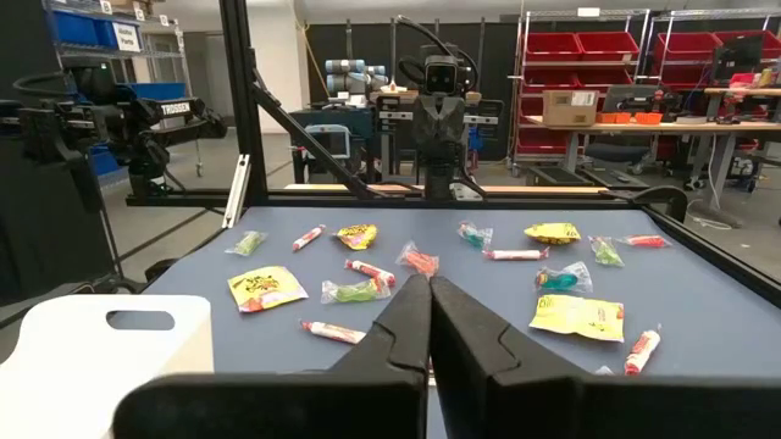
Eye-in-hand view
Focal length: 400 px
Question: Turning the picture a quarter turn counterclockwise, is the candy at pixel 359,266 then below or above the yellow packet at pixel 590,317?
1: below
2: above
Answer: 1: below

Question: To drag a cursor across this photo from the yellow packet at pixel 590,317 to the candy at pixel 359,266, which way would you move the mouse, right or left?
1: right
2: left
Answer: 2: left

